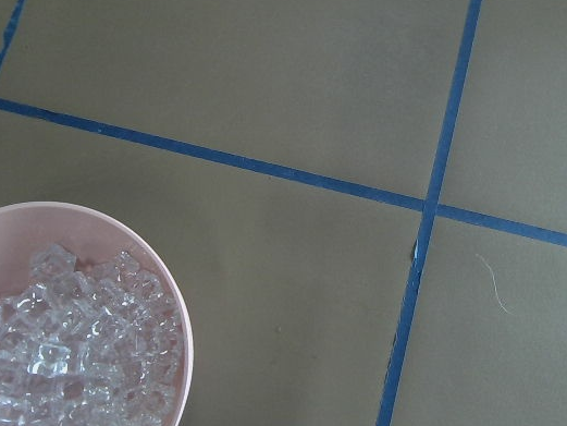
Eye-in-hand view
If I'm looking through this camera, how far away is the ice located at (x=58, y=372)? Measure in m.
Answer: Roughly 0.346 m from the viewpoint.
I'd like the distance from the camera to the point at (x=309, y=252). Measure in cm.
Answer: 41.1 cm or so.
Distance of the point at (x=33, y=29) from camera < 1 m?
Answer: yes
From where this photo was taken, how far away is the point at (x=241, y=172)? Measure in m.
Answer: The depth is 0.428 m.
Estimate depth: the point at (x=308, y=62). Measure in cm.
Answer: About 44.5 cm.
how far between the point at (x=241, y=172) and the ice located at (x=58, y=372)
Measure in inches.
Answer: Approximately 7.9 in.
